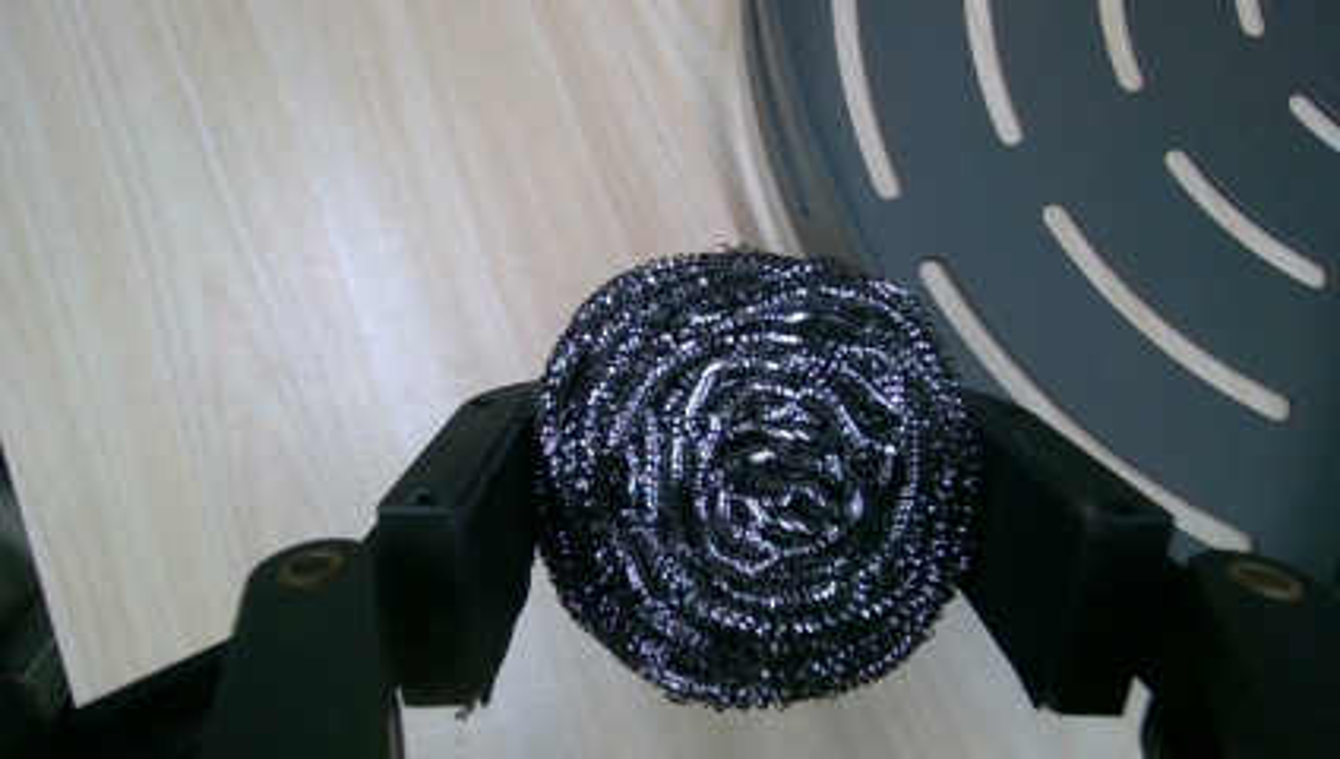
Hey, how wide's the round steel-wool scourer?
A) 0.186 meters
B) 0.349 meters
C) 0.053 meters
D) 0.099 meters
C) 0.053 meters
